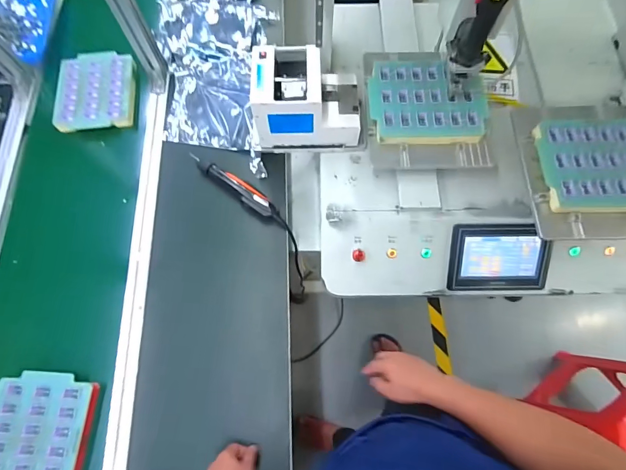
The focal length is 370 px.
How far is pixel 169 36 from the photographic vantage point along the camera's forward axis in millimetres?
951

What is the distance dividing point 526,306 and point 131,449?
1.418 m

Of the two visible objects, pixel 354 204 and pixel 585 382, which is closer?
pixel 354 204

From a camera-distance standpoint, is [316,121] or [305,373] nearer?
[316,121]

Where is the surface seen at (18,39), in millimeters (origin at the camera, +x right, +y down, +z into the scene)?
(-788, -525, 982)

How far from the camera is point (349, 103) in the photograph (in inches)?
28.91

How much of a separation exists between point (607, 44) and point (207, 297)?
111.6 centimetres

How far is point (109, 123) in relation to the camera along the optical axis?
0.901 meters

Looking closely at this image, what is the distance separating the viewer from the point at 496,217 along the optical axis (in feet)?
2.342

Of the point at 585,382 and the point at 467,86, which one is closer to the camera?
the point at 467,86

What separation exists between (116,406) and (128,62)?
0.833m

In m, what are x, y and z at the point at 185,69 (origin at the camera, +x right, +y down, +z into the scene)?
(-0.326, -0.422, 0.940)

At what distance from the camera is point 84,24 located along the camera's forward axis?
1074mm

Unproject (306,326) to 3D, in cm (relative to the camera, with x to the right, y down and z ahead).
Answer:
(-2.6, 35.7, 143.6)

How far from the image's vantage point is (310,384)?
4.542ft

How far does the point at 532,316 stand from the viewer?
4.832ft

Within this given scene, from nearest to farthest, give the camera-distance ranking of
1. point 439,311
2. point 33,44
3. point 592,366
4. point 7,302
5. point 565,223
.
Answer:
1. point 565,223
2. point 7,302
3. point 33,44
4. point 592,366
5. point 439,311

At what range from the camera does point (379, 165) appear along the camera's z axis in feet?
2.409

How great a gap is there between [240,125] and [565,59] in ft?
2.803

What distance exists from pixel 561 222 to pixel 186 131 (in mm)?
818

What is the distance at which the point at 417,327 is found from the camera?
1413 millimetres

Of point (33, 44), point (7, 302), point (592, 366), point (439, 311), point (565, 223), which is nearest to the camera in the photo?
point (565, 223)

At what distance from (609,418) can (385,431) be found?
816 mm
